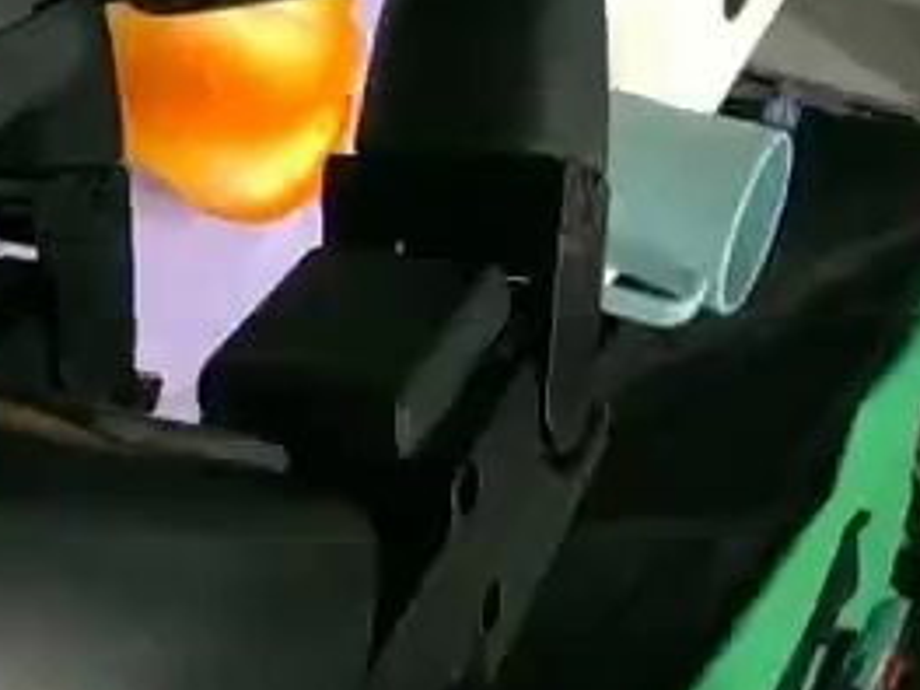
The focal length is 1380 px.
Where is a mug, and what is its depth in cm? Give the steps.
Location: (701, 180)
Edge pixels: (663, 327), (705, 118)
Size in the image = √((705 − 663)² + (327 − 118)²) = 213 px
True size ≈ 8.8 cm
Distance from the camera = focal length × true size / size in the image = 1380 × 8.8 / 213 = 57.0 cm
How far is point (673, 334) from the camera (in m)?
1.094
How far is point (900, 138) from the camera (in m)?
1.204
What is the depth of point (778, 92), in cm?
127.2
